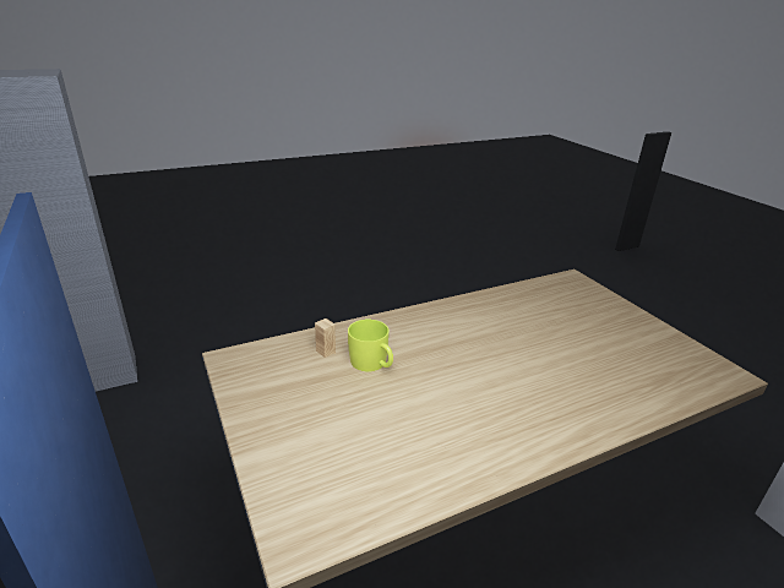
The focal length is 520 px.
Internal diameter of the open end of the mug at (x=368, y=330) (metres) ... 0.076
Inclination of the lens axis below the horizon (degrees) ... 29
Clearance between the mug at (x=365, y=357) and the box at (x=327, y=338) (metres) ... 0.032
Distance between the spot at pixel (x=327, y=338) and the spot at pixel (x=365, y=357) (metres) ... 0.094
